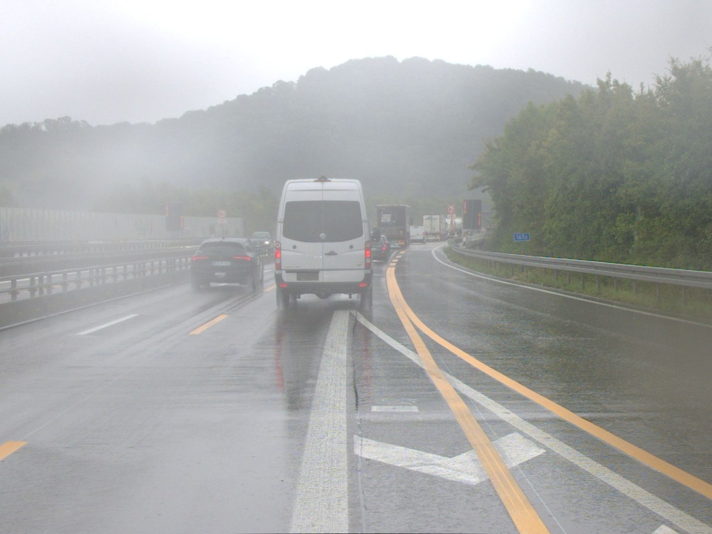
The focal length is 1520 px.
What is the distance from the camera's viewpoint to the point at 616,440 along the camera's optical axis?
11.3m

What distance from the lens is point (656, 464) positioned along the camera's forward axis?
1023cm

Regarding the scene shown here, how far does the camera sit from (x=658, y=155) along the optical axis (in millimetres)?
51744

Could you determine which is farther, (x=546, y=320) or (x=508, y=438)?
(x=546, y=320)

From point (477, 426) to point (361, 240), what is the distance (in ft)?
59.1

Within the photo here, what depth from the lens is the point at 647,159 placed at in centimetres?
5182

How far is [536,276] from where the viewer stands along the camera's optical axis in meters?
50.2

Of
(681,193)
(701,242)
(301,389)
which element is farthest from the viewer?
(681,193)

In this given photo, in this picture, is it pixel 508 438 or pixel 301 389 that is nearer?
pixel 508 438

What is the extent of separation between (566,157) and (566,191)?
1545 mm

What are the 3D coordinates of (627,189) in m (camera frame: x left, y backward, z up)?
(-9.57, -53.71, 2.70)

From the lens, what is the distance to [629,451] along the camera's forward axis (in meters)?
10.8

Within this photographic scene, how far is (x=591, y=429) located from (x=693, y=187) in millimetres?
32161

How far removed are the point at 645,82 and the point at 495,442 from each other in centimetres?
4993

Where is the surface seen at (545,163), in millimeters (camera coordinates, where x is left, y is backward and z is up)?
(-9331, -75155, 5097)

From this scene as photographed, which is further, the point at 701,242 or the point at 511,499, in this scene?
the point at 701,242

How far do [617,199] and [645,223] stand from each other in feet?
22.3

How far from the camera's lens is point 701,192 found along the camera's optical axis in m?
42.6

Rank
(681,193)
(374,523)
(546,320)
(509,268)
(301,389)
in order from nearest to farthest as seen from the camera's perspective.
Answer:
(374,523), (301,389), (681,193), (546,320), (509,268)

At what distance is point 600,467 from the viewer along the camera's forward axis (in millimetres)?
10119

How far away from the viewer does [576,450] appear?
10.7m

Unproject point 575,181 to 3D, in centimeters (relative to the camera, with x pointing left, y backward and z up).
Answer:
(-932, -6462, 361)

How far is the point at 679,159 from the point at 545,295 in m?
7.22
